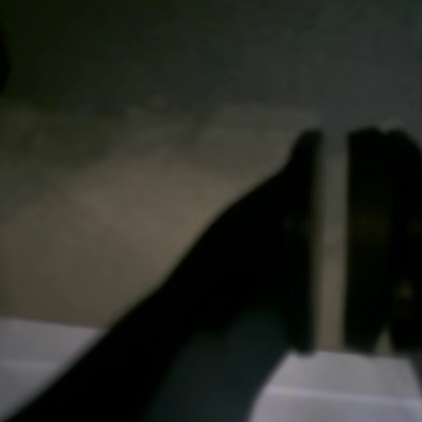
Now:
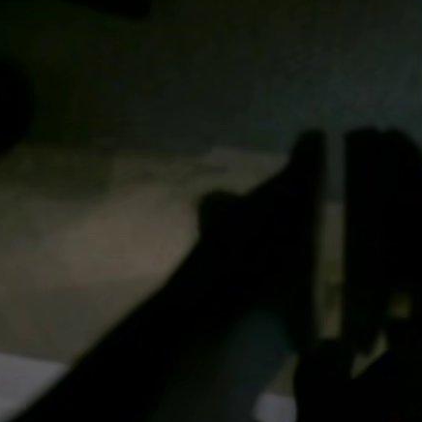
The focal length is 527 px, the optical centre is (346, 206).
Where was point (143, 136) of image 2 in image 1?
[136, 95]
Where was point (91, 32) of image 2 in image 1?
out of view
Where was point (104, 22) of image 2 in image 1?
out of view
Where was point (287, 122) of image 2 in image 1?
[281, 70]
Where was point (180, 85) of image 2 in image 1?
[168, 38]
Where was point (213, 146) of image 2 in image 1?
[208, 100]
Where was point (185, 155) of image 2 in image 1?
[180, 111]
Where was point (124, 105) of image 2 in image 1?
[113, 63]
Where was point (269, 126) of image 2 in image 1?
[263, 75]
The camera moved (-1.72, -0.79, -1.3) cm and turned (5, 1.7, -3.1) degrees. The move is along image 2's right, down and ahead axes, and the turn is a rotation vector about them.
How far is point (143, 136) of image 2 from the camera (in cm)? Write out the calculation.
Same point in image 1: (136, 95)
Lens distortion: small
Corrected for the turn = (136, 95) rotated by (-5, -1.7, 3.1) degrees = (126, 130)
Parallax in x = 126 - 143 = -17 px
Pixels from centre = 126 - 346 = -220 px
Depth = (focal length * move right - pixels from centre * move ahead) / parallax = (527 * (-1.72) - (-220) * (-1.3)) / (-17) = (-906.44 - 286) / (-17) = -1192.44 / (-17) = 70.1 cm
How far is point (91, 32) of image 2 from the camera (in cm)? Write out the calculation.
Same point in image 1: out of view, so can't triangulate
Depth by eye ≈ 61.3 cm
